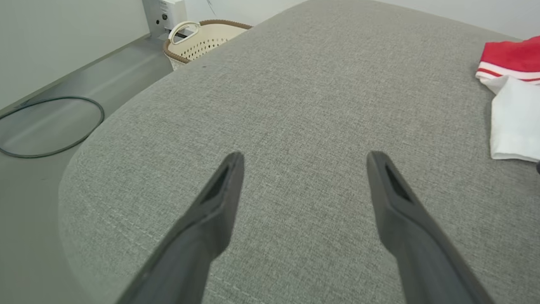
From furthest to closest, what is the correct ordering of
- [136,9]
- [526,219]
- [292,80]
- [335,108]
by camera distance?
[136,9]
[292,80]
[335,108]
[526,219]

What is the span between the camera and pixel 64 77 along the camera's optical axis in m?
0.745

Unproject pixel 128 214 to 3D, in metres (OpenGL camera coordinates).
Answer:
(-0.097, -0.042, -0.226)

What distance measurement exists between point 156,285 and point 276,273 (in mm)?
127

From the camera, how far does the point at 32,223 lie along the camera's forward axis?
0.585m

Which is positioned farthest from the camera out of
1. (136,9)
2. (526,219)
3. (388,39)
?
(136,9)

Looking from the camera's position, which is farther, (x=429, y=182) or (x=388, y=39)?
(x=388, y=39)

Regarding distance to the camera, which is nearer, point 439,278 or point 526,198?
point 439,278

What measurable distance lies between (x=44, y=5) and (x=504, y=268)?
85.5 centimetres

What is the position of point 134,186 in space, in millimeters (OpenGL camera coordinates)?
(-96, -24, -233)

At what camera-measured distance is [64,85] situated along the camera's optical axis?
0.811 metres

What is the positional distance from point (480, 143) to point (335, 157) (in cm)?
10.9

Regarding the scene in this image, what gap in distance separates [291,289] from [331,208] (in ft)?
0.171

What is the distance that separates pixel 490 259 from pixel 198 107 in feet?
0.767

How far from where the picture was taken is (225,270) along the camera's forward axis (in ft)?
0.619

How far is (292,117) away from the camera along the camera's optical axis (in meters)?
0.248

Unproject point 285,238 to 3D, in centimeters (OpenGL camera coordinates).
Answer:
(0.9, -5.2, -19.2)

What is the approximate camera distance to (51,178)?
66.0 cm

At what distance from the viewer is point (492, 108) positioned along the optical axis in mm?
226

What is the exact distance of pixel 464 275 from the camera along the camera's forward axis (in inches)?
2.44

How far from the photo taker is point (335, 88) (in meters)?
0.268

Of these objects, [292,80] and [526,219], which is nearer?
[526,219]

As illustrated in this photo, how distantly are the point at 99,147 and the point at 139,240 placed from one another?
0.310ft
